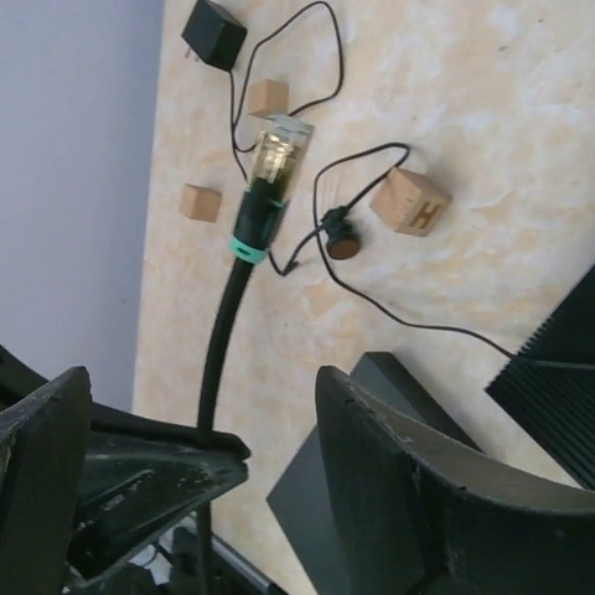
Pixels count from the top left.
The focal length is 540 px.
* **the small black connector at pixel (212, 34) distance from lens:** 20.5 inches
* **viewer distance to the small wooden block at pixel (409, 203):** 12.5 inches
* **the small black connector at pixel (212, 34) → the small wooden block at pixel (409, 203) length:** 12.2 inches
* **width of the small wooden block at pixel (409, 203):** 1.6 inches
